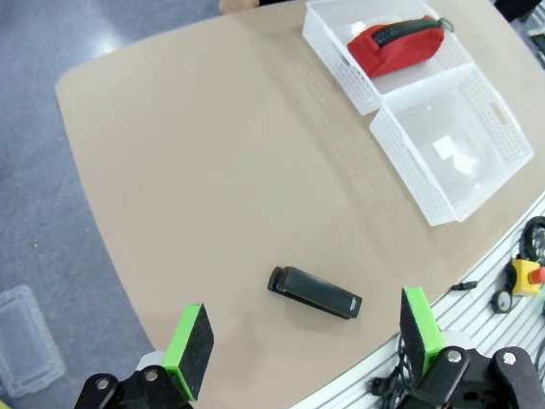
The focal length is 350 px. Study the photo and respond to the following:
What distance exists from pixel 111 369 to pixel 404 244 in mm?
1194

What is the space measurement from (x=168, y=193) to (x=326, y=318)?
10.68 inches

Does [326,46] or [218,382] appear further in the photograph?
[326,46]

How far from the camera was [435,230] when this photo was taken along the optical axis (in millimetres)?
526

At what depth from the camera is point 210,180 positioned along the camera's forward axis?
475mm

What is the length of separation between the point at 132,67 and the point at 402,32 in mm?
448

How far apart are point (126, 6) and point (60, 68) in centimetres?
53.2

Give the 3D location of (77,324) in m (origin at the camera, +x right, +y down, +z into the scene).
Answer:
(-0.767, 0.473, 1.177)

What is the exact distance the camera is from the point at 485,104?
0.591 metres

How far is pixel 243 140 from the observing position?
502 millimetres

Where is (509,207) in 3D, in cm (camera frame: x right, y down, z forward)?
(46.6, 0.6, 57.8)

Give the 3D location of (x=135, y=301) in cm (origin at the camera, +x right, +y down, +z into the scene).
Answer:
(-17.3, 12.2, 40.7)

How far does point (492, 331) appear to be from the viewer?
0.643m

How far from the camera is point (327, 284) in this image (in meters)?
0.421

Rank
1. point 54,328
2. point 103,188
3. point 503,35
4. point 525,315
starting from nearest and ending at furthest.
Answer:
point 103,188, point 525,315, point 503,35, point 54,328

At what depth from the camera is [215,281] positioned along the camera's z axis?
0.436 m

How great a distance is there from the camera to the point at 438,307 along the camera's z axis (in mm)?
633

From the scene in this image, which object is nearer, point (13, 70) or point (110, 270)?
point (110, 270)

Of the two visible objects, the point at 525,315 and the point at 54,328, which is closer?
the point at 525,315

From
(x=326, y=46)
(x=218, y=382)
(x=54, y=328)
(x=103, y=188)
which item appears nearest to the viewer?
(x=218, y=382)

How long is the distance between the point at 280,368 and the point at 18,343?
1.287 meters

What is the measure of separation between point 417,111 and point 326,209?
0.276m

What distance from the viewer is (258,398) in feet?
1.311
